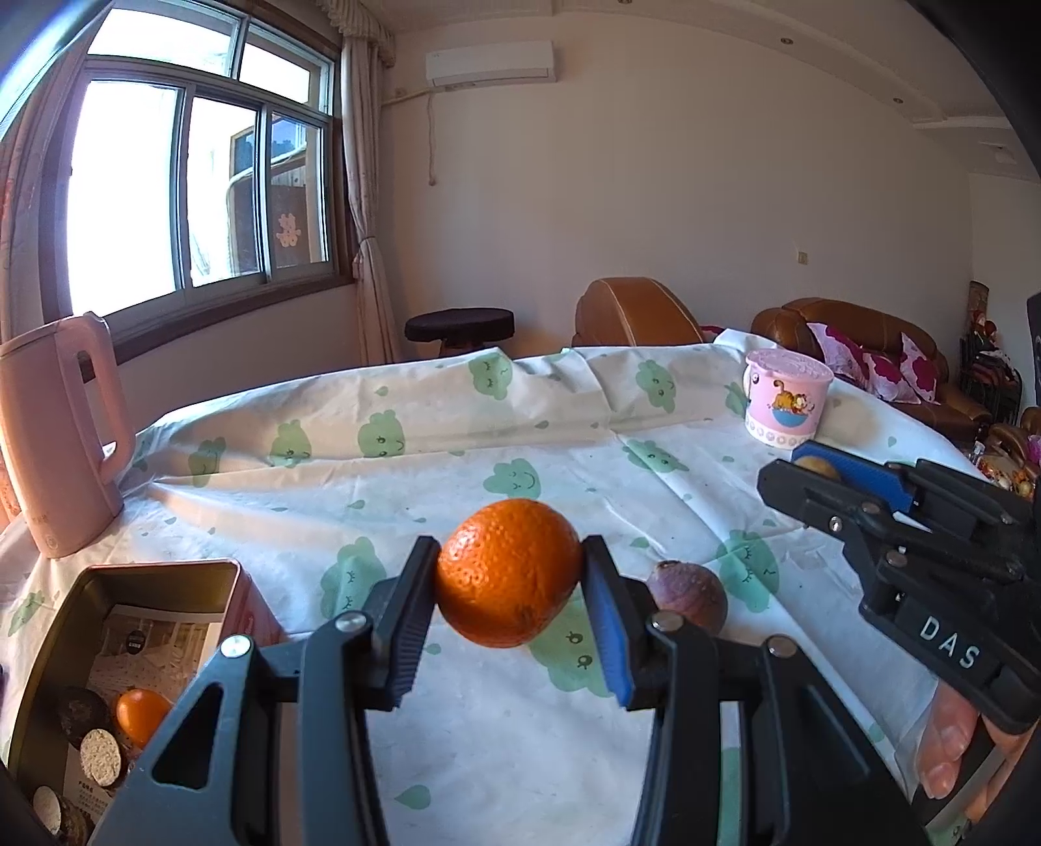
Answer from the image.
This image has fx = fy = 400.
Can I get the width of the big orange? Answer: 0.043m.
Between the dark purple fruit at (x=687, y=596) and the big orange at (x=509, y=573), how far is it? Answer: 0.096m.
depth from camera for the big orange Answer: 0.093m.
